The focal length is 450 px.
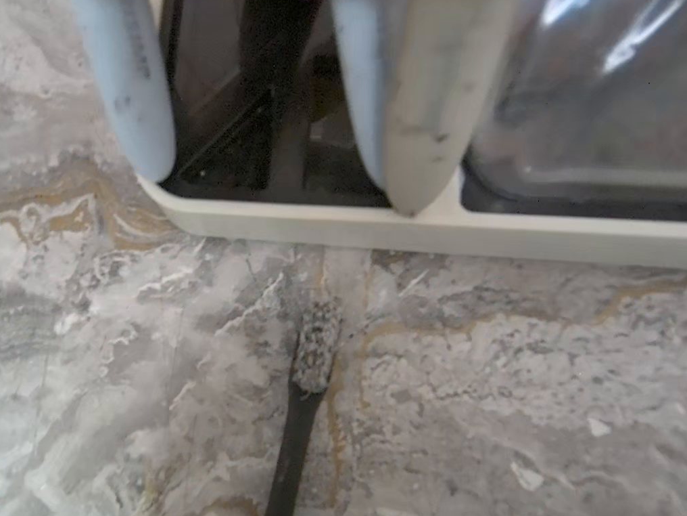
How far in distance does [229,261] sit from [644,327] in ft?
0.337

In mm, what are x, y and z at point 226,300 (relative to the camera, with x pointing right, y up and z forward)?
(-33, -11, 119)

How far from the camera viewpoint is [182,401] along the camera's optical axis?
0.113 metres

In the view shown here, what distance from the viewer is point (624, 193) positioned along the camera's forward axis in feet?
0.372

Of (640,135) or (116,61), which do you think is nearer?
(116,61)

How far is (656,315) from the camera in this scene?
12.2cm

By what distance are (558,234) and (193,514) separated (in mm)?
107

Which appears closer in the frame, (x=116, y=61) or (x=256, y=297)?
(x=116, y=61)

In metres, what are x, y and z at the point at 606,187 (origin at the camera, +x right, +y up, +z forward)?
(0.056, 0.014, 0.114)

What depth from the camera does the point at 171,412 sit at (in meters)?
0.112

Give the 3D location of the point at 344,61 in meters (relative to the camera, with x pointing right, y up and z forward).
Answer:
(-0.001, 0.034, 0.090)

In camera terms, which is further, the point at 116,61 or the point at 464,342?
the point at 464,342

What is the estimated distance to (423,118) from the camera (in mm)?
83

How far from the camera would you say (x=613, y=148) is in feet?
0.375

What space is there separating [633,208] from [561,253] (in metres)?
0.016

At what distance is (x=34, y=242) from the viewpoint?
0.121 m

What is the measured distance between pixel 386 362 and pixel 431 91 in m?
0.063

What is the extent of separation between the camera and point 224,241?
0.123 meters

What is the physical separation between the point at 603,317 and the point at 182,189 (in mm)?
106

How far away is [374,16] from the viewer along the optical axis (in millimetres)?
83

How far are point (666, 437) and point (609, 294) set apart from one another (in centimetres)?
3.2
